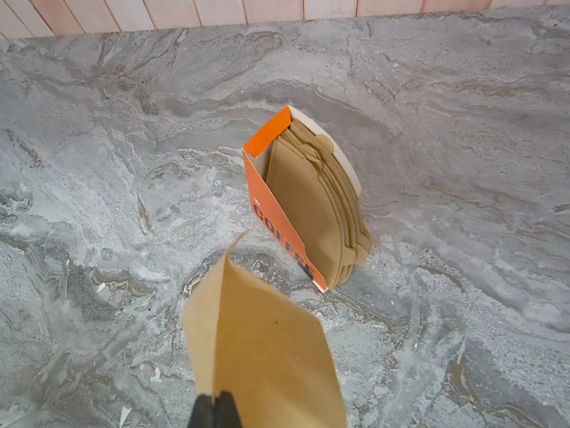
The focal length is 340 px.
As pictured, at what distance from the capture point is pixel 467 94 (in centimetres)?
40.7

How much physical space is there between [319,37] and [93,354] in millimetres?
451

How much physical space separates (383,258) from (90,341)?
324mm

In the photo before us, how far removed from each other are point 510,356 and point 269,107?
32.5cm

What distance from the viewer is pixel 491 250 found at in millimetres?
351

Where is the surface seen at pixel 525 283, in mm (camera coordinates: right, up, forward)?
(198, -55, 341)

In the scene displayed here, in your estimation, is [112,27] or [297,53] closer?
[297,53]

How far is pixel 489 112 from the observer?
15.66 inches

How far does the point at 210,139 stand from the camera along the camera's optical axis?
1.389 feet

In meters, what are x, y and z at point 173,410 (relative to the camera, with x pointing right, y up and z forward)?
(-0.111, -0.182, 0.322)

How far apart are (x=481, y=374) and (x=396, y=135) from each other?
0.220 meters

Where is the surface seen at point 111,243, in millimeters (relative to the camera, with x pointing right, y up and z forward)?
(-215, -35, 388)

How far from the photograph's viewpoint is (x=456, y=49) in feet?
1.402

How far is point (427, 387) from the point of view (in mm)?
317

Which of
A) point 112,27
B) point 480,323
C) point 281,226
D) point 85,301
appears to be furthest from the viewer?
point 112,27

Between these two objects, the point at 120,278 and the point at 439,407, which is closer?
the point at 439,407

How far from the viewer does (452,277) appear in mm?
346

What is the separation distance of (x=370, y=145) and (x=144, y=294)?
293 millimetres

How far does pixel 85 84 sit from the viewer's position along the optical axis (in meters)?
0.483

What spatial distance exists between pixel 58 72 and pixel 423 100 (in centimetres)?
53.0

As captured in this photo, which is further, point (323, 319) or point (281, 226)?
point (323, 319)

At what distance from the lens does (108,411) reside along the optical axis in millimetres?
324

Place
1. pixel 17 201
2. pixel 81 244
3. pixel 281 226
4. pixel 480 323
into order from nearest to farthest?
pixel 281 226 → pixel 480 323 → pixel 81 244 → pixel 17 201
